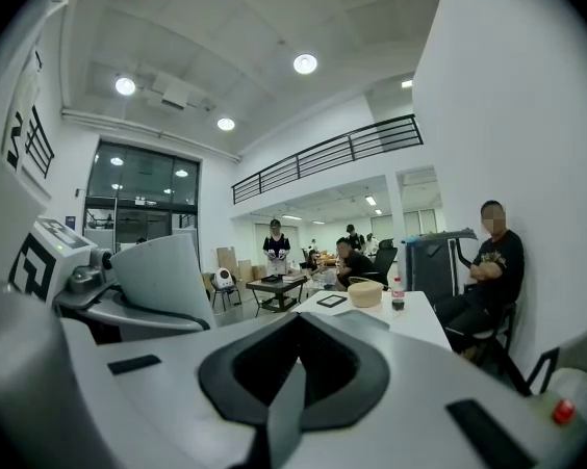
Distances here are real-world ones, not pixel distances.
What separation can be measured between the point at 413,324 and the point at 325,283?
11.345 ft

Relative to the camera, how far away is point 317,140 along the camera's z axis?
3.900m

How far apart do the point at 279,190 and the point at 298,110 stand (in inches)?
102.45

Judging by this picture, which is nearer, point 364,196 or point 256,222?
point 364,196

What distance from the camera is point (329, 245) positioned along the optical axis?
267.72 inches

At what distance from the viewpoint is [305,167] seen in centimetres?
408.0

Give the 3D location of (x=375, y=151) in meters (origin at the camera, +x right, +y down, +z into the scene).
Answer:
(1.814, -1.877, 3.057)

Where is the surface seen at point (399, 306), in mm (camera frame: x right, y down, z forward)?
(495, 336, 614)

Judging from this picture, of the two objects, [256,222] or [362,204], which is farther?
[256,222]

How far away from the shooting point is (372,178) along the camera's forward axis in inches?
117.95

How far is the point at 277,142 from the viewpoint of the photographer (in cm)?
476.5

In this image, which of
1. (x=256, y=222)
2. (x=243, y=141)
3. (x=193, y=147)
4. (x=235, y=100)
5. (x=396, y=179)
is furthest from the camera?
(x=256, y=222)

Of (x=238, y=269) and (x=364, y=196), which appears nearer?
(x=364, y=196)

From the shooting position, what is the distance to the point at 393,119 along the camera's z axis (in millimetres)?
2689

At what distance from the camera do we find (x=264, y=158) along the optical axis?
5059 millimetres

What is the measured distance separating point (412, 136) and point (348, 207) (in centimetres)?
337.3

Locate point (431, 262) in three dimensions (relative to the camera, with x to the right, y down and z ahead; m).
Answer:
(1.270, 0.253, 1.155)

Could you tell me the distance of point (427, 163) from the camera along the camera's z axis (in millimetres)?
2280

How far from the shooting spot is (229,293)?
3084mm

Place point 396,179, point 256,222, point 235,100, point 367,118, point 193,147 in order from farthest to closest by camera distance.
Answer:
point 256,222 > point 193,147 > point 235,100 > point 367,118 > point 396,179

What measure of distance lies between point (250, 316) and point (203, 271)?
3188 millimetres

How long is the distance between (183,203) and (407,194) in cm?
758.3

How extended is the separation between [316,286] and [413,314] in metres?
3.549
